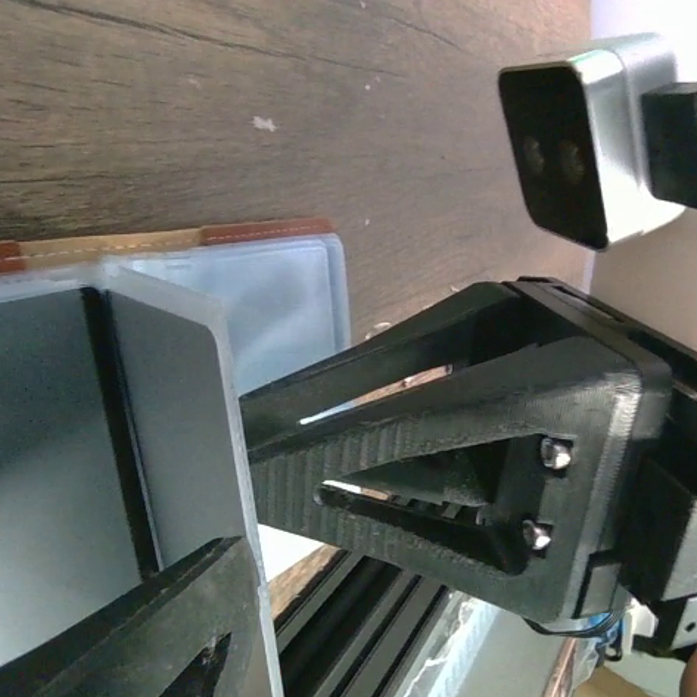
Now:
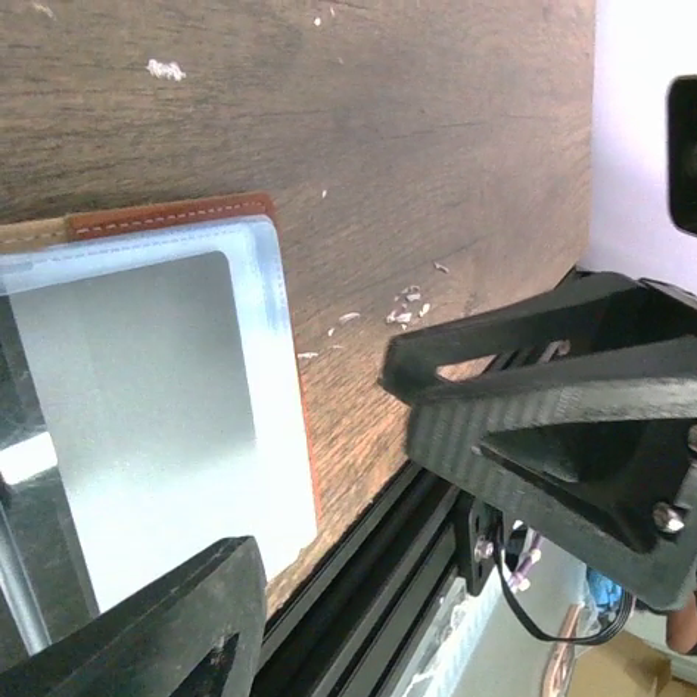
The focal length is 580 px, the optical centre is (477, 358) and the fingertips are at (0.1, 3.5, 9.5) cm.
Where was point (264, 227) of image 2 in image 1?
[332, 241]
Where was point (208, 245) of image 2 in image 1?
[289, 255]
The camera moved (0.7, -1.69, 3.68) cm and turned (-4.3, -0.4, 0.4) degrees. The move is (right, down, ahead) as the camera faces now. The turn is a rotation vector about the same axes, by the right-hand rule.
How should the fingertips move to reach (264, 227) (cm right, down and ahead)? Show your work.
Same point in image 1: (332, 241)
Lens distortion: small
Corrected for the turn = (332, 241) rotated by (4.3, 0.4, -0.4) degrees = (333, 196)
Disparity in x = 333 - 264 = 69 px
Pixels from centre = 333 - 477 = -144 px
Depth = (focal length * move right - pixels from centre * move ahead) / disparity = (580 * 0.7 - (-144) * 3.68) / 69 = (406 - (-529.92)) / 69 = 935.92 / 69 = 13.6 cm
Right of the camera = (x - centre x) * depth / focal length = (264 - 477) * 13.6 / 580 = -5.0 cm
Down from the camera = (y - centre y) * depth / focal length = (227 - 358) * 13.6 / 580 = -3.1 cm
From the fingertips = (right, down, depth) - fingertips = (-5.0, -3.1, 13.6) - (0.1, 3.5, 9.5) = (-5.1, -6.6, 4.1) cm
Between the fingers? no
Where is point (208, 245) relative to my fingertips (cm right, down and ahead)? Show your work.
Same point in image 1: (289, 255)
Lens distortion: small
Corrected for the turn = (289, 255) rotated by (4.3, 0.4, -0.4) degrees = (290, 211)
Disparity in x = 290 - 208 = 82 px
Pixels from centre = 290 - 477 = -187 px
Depth = (focal length * move right - pixels from centre * move ahead) / disparity = (580 * 0.7 - (-187) * 3.68) / 82 = (406 - (-688.16)) / 82 = 1094.16 / 82 = 13.3 cm
Right of the camera = (x - centre x) * depth / focal length = (208 - 477) * 13.3 / 580 = -6.2 cm
Down from the camera = (y - centre y) * depth / focal length = (245 - 358) * 13.3 / 580 = -2.6 cm
From the fingertips = (right, down, depth) - fingertips = (-6.2, -2.6, 13.3) - (0.1, 3.5, 9.5) = (-6.3, -6.1, 3.8) cm
Between the fingers? no
